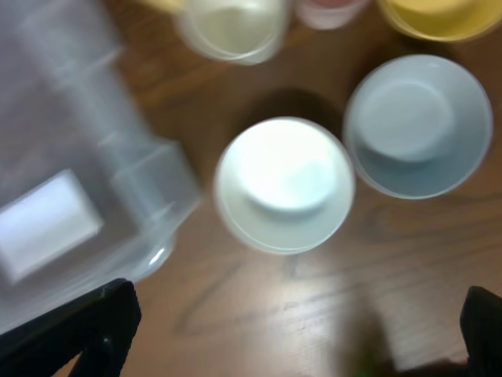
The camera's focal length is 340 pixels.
[request] Aligning with the yellow bowl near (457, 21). Lateral correction? Vertical correction?
[reply] 14.5 cm right and 8.1 cm up
[request] How far forward, along the gripper's axis, is the yellow bowl from the tips of the jaws?
[reply] around 26.8 cm
